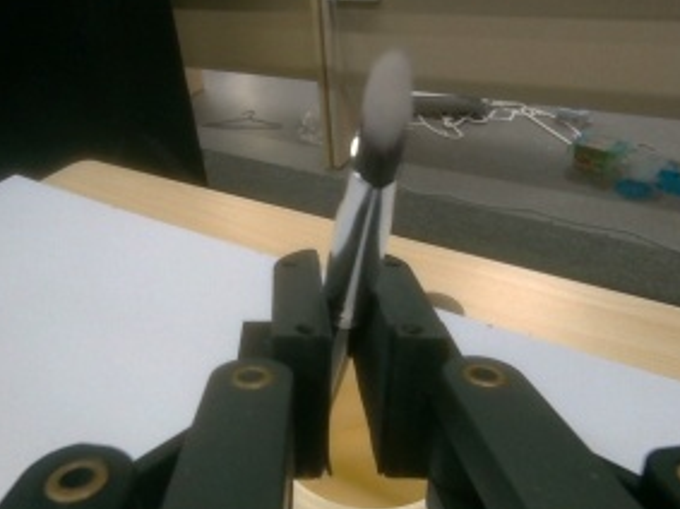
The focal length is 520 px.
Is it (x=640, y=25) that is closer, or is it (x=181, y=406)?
(x=181, y=406)

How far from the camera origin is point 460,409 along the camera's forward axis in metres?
0.07

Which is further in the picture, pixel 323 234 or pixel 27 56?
pixel 27 56

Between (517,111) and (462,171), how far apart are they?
1.854 ft

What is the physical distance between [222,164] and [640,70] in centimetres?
141.1

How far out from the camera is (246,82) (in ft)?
9.12

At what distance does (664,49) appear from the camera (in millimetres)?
1355

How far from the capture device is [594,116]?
2146mm

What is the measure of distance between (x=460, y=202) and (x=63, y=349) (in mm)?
1518

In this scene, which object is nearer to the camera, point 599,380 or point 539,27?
point 599,380

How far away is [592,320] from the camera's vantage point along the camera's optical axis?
40.8 centimetres

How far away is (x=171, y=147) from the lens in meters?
1.49

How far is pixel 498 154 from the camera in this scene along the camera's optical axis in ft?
6.51

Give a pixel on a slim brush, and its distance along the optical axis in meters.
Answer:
[361,226], 0.081 meters

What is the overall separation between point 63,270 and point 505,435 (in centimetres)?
47.7

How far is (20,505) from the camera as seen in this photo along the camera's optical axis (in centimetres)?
4.9

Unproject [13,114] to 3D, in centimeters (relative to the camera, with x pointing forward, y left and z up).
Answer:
(109.5, 72.8, 31.5)

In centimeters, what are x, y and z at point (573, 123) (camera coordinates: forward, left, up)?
(216.1, -91.4, 51.8)
